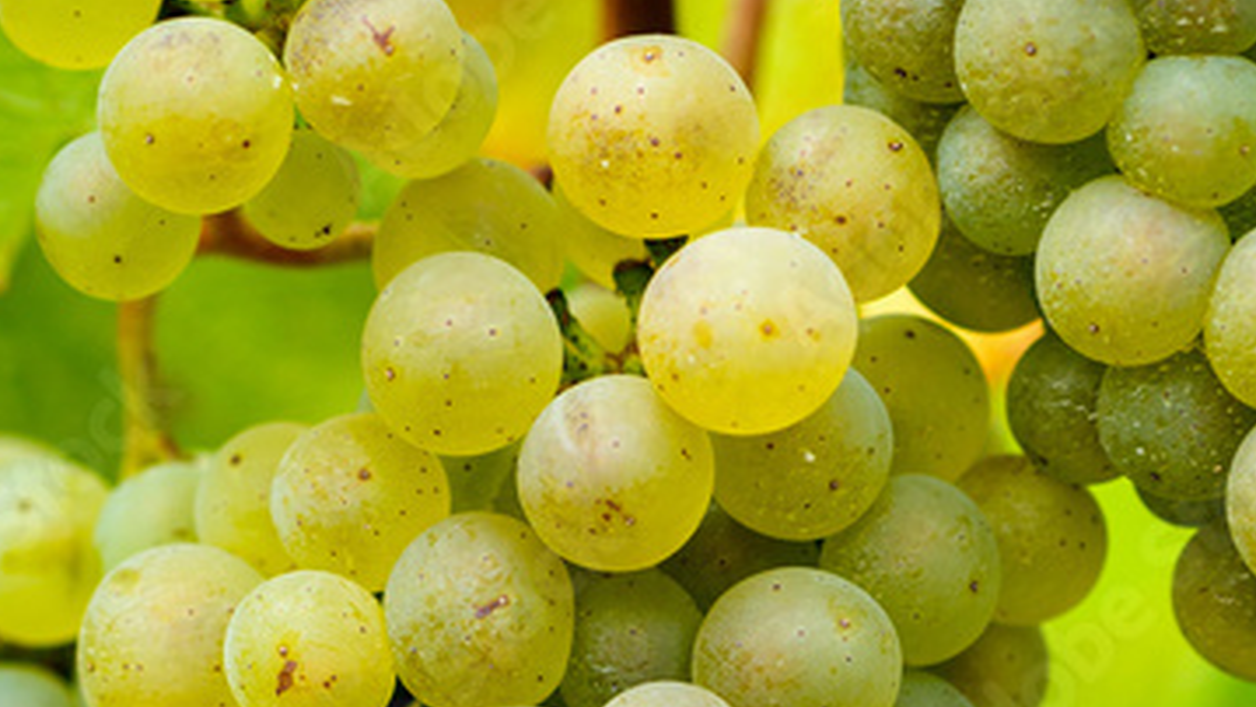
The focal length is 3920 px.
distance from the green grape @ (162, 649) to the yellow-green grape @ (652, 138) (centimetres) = 5
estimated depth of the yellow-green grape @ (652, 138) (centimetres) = 27
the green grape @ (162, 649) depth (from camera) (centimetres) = 29
